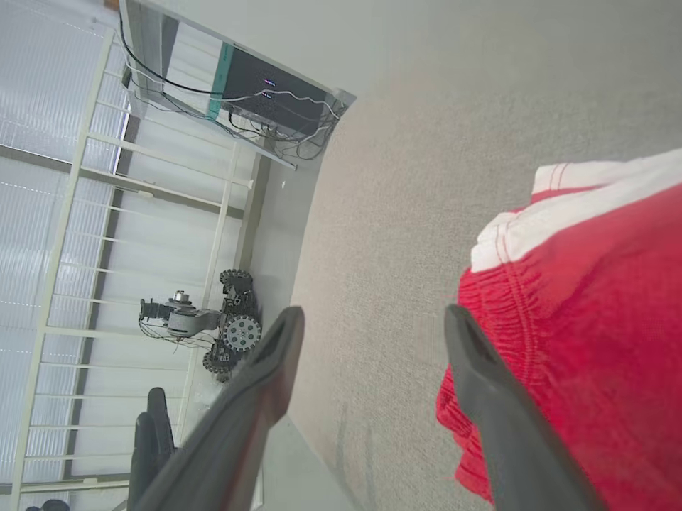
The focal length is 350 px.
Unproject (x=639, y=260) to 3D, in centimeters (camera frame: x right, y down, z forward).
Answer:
(8.7, 0.1, 9.4)

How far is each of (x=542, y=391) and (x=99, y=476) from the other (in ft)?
9.71

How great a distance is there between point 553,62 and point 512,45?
2.01 inches

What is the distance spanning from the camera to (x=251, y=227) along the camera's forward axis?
247.8cm

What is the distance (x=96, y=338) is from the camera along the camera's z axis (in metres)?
2.19

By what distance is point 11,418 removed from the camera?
80.05 inches

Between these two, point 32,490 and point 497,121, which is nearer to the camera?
point 497,121

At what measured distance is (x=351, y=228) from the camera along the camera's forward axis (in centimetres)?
39.4

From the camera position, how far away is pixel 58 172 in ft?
7.05

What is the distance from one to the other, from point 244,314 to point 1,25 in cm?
210.1

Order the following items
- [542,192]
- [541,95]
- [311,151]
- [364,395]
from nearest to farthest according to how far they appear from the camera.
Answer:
[542,192], [541,95], [364,395], [311,151]

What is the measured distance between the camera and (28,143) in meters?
2.10

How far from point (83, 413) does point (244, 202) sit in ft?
5.46

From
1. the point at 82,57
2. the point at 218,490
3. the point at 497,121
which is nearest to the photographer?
the point at 218,490

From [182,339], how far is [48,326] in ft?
2.41

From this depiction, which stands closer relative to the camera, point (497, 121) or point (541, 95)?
point (541, 95)

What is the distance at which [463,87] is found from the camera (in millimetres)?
275

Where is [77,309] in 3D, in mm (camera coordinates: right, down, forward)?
(-1586, 330, 2161)

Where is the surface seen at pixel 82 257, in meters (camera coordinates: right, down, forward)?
(-1.546, 0.019, 2.181)

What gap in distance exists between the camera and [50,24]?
6.944 feet

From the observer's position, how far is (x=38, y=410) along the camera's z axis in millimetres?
2076

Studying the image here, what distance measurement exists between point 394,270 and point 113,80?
103.54 inches
